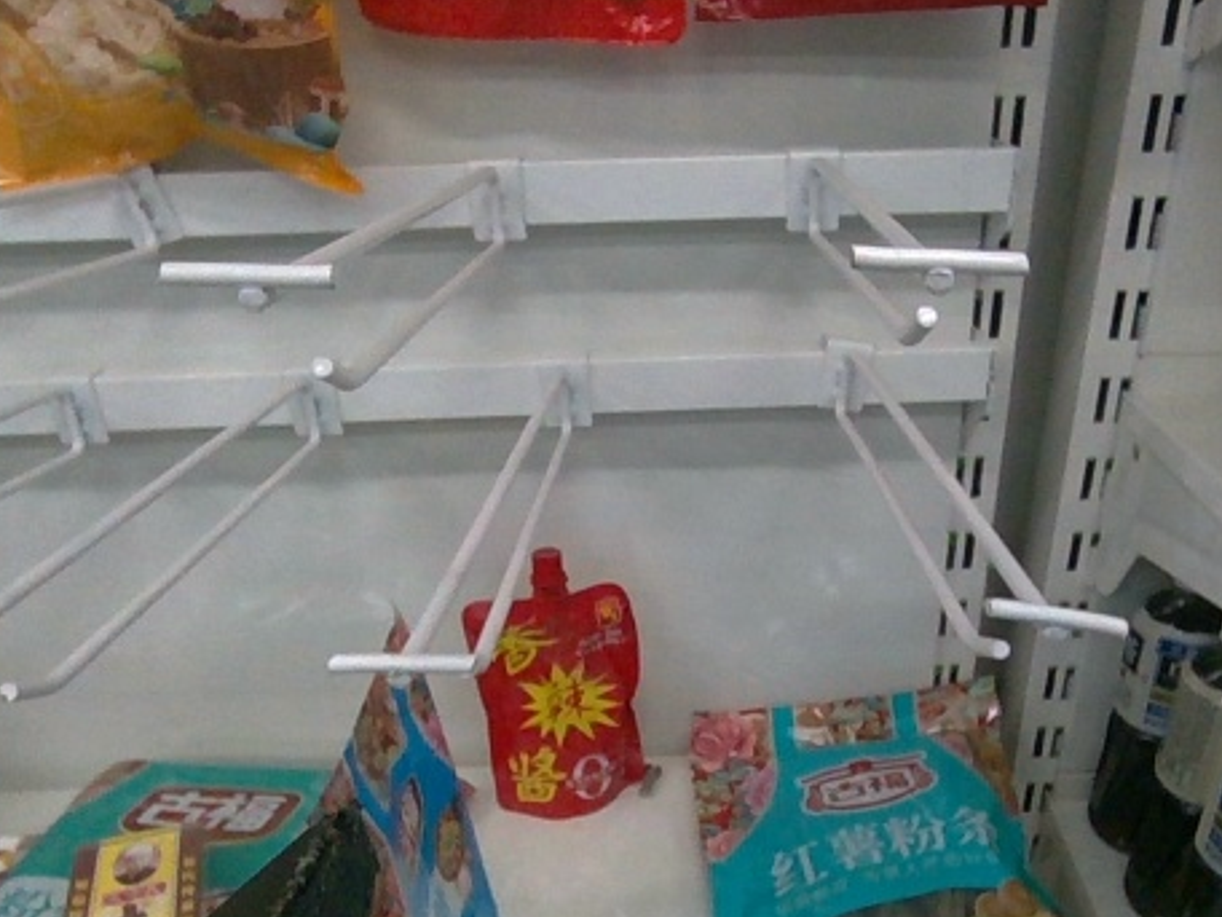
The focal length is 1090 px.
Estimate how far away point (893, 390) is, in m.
0.580
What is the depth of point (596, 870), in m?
0.632
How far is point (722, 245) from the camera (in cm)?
55.2
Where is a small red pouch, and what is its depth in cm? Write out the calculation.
Location: (561, 682)
Opposite edges: (478, 685), (638, 678)
Size in the image = √((638 − 478)² + (685 − 678)²) = 160 px
Physical size ≈ 9.4 cm
Depth = focal length × physical size ÷ size in the image = 1090 × 9.4 ÷ 160 = 64.0 cm
